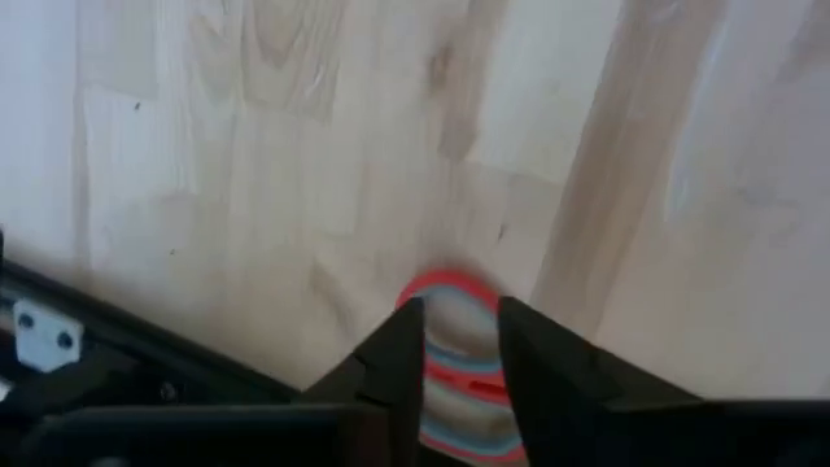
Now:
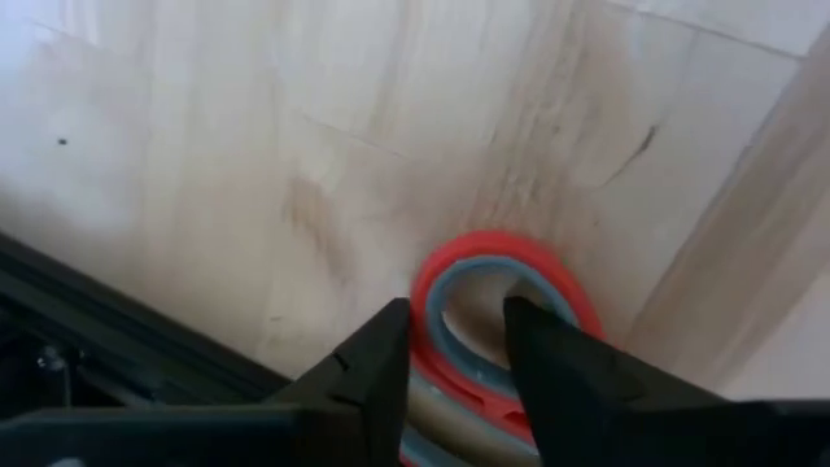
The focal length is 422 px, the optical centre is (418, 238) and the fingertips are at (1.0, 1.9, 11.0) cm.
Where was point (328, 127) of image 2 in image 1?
[331, 234]
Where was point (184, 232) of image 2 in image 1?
[248, 303]
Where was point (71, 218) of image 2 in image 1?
[174, 300]
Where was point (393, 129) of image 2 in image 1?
[367, 228]
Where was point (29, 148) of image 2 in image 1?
[150, 259]
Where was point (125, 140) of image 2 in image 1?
[210, 249]
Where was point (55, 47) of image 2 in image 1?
[168, 197]
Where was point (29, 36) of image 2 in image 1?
[156, 193]
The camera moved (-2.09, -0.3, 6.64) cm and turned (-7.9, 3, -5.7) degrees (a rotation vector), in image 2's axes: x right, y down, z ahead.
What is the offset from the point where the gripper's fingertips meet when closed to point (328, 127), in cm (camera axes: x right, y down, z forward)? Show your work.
Match in image 1: (331, 234)
Lens distortion: small
Corrected for the turn = (331, 234) rotated by (7.9, -3, 5.7) degrees = (310, 165)
Parallax in y = 165 − 127 = 38 px
Pixels from centre = 165 − 238 = -73 px
Depth = (focal length × move down − pixels from centre × move ahead) ÷ parallax = (422 × (-0.3) − (-73) × 6.64) ÷ 38 = (-126.6 − (-484.72)) ÷ 38 = 358.12 ÷ 38 = 9.4 cm
Right of the camera = (x − centre x) × depth ÷ focal length = (328 − 418) × 9.4 ÷ 422 = -2.0 cm
Down from the camera = (y − centre y) × depth ÷ focal length = (127 − 238) × 9.4 ÷ 422 = -2.5 cm
From the fingertips = (right, down, depth) − fingertips = (-2.0, -2.5, 9.4) − (1.0, 1.9, 11.0) = (-3.0, -4.4, -1.6) cm
Is that point where the fingertips would close? no
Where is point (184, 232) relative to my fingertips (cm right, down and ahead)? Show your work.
Match in image 1: (248, 303)
Lens distortion: small
Corrected for the turn = (248, 303) rotated by (7.9, -3, 5.7) degrees = (221, 227)
Parallax in x = 221 − 184 = 37 px
Pixels from centre = 221 − 418 = -197 px
Depth = (focal length × move right − pixels from centre × move ahead) ÷ parallax = (422 × (-2.09) − (-197) × 6.64) ÷ 37 = (-881.98 − (-1308.08)) ÷ 37 = 426.1 ÷ 37 = 11.5 cm
Right of the camera = (x − centre x) × depth ÷ focal length = (184 − 418) × 11.5 ÷ 422 = -6.4 cm
Down from the camera = (y − centre y) × depth ÷ focal length = (232 − 238) × 11.5 ÷ 422 = -0.2 cm
From the fingertips = (right, down, depth) − fingertips = (-6.4, -0.2, 11.5) − (1.0, 1.9, 11.0) = (-7.4, -2.1, 0.5) cm
Is that point where the fingertips would close? no
